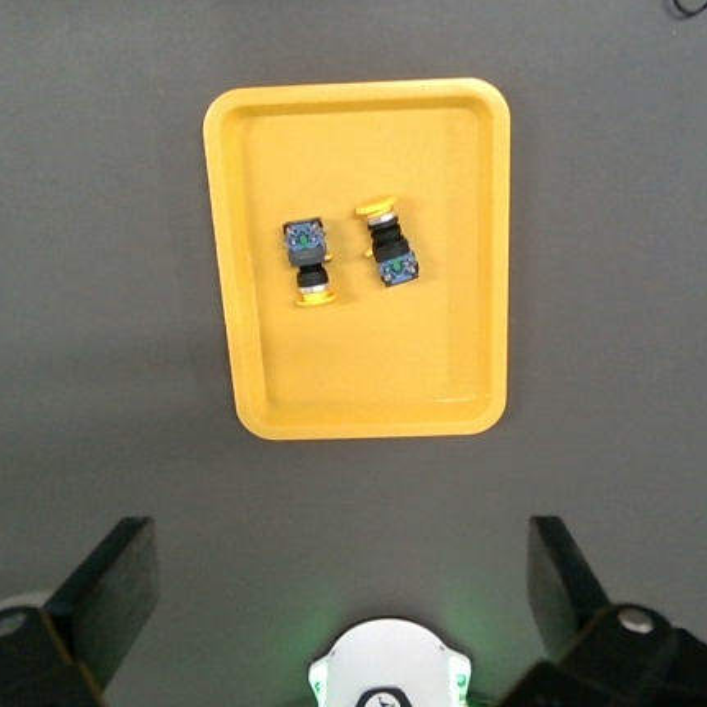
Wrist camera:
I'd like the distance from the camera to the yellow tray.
63.8cm
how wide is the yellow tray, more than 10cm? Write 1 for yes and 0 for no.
1
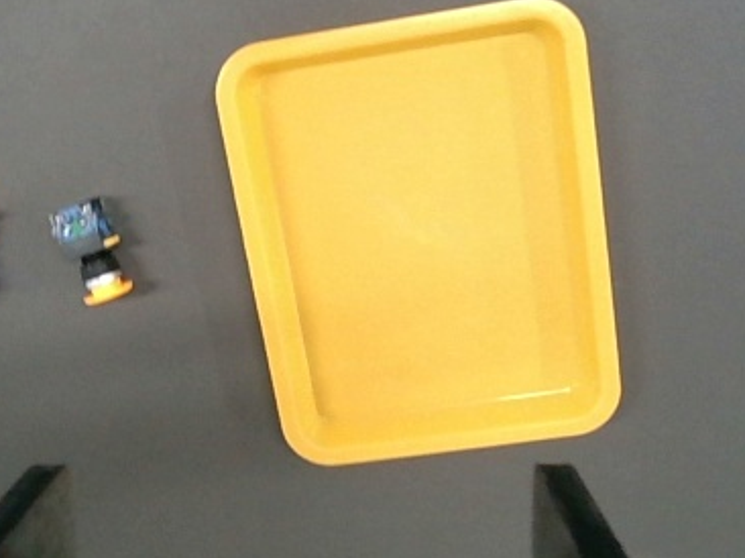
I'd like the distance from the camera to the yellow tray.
59.8cm
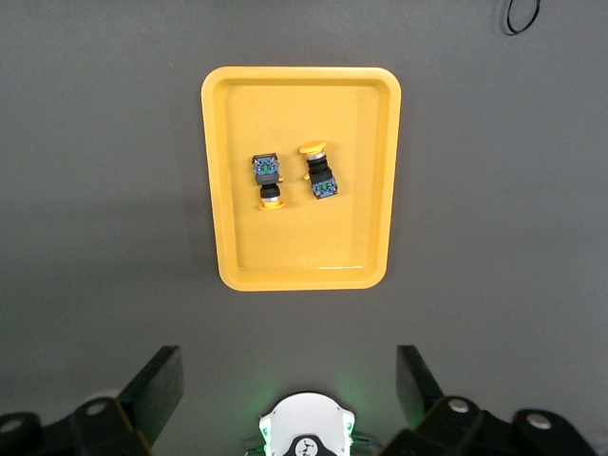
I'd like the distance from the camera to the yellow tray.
59.8cm
